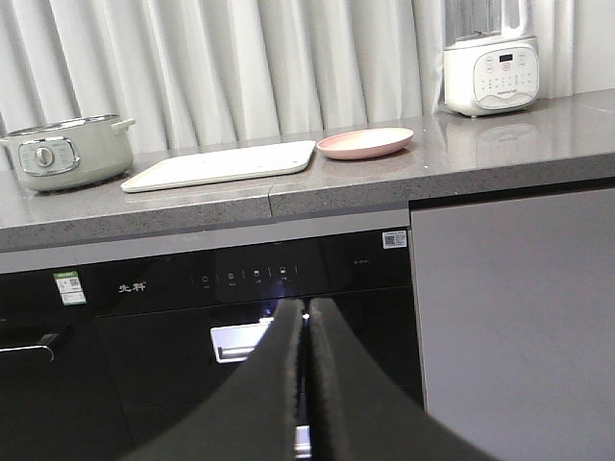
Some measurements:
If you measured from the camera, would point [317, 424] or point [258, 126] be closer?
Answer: Closer: point [317, 424]
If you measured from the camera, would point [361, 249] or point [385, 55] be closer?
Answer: Closer: point [361, 249]
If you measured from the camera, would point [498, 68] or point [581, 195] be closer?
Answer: Closer: point [581, 195]
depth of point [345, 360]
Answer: The depth is 8.7 cm.
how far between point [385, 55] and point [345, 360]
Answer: Just about 133.6 cm.
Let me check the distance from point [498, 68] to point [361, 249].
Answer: About 59.1 cm.
